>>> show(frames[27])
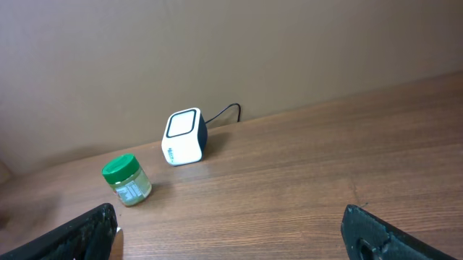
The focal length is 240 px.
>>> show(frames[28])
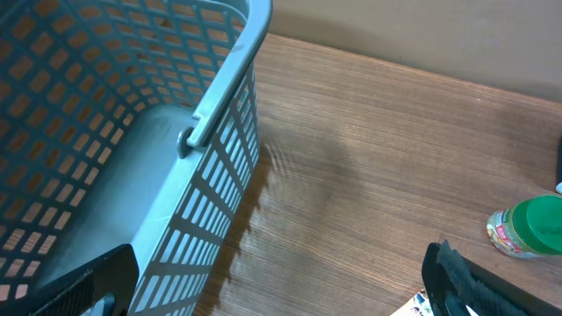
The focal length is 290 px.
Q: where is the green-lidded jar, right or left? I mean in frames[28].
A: Right
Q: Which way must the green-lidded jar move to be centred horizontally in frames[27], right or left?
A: Right
